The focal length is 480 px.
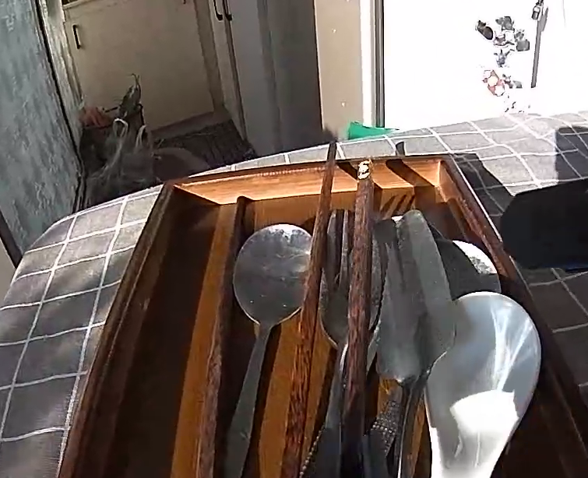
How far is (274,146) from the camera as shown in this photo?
1.338 meters

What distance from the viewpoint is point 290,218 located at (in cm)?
26.9

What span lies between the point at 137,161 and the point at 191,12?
0.704 m

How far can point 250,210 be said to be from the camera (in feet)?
0.914

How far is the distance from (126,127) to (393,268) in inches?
59.20

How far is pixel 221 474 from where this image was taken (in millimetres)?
141

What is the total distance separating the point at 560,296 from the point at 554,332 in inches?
1.05

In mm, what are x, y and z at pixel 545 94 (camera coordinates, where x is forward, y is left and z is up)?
(922, -536, 341)

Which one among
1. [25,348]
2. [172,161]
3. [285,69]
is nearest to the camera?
[25,348]

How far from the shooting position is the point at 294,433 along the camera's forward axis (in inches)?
5.55

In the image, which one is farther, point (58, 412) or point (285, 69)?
point (285, 69)

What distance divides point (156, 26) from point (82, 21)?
30.5 centimetres

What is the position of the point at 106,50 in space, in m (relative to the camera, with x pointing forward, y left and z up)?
(1.736, 0.764, 0.781)

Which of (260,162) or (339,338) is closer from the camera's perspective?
(339,338)

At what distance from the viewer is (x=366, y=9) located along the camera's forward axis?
2.407 feet

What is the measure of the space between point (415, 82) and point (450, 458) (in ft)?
2.638

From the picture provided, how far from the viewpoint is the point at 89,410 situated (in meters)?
0.151

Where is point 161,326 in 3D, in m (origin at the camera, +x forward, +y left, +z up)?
(0.207, 0.060, -0.037)

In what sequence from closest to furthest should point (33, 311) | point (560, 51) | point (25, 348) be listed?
1. point (25, 348)
2. point (33, 311)
3. point (560, 51)

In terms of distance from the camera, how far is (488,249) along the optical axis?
0.199 m

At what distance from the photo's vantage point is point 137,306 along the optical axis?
0.206 m

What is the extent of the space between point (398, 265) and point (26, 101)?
1.180m
